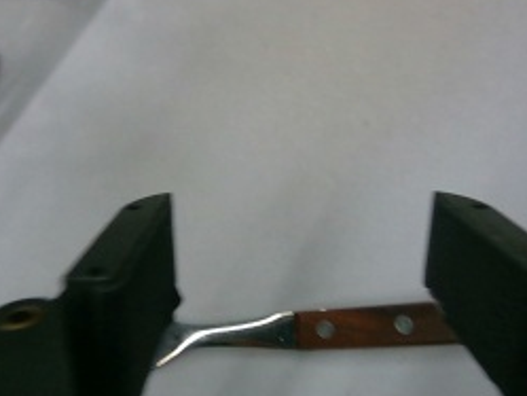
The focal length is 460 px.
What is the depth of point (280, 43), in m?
0.200
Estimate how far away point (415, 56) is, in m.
0.194
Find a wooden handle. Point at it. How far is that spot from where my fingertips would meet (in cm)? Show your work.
Where the fingertips would meet: at (305, 223), depth ≈ 11.4 cm
Wooden handle: at (405, 325), depth ≈ 15.8 cm
Forward = object depth − fingertip depth = 15.8 − 11.4 = 4.4 cm
Right of the fingertips ≈ 3.8 cm
Down from the fingertips ≈ 3.8 cm
Total distance = √(forward² + right² + down²) = √(4.4² + 3.8² + 3.8²) = 6.9 cm
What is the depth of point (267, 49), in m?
0.199
